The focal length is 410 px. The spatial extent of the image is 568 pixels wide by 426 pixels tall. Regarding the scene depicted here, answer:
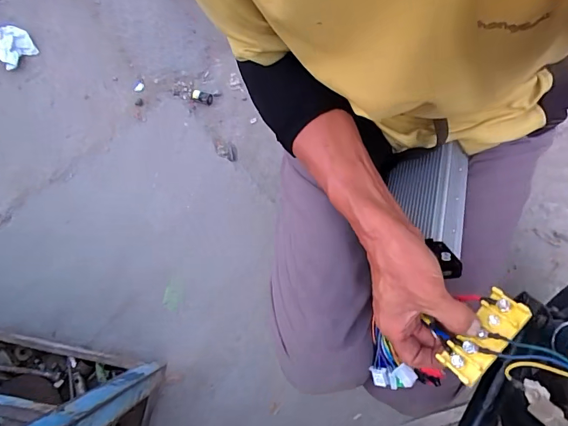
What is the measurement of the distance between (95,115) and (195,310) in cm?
50.8

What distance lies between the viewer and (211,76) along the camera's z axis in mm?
982

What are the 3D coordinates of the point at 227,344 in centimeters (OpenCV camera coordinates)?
(-11.6, 27.5, 86.9)

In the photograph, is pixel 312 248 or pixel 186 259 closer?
pixel 312 248

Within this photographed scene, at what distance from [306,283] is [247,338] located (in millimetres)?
464

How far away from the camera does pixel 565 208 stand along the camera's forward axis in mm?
853

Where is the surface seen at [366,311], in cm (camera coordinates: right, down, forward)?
(9.0, 10.8, 44.4)

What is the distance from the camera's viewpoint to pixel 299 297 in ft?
1.517

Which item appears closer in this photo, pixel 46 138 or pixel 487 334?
pixel 487 334

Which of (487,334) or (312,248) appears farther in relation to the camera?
(312,248)

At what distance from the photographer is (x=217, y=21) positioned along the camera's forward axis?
390 millimetres

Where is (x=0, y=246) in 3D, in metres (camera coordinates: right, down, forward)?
(-0.601, 0.071, 0.919)

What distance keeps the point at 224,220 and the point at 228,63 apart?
371 mm

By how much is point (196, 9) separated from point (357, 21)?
853 mm

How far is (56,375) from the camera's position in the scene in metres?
0.783

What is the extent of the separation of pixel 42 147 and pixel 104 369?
522 mm

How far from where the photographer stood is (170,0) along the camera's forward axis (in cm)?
101.4

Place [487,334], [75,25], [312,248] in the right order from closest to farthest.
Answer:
[487,334] → [312,248] → [75,25]

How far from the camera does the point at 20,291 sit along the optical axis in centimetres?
90.7

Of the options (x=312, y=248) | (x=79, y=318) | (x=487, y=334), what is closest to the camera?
(x=487, y=334)

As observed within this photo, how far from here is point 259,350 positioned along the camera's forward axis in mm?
862

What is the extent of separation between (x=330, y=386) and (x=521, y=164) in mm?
354

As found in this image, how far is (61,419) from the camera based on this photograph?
0.471 metres
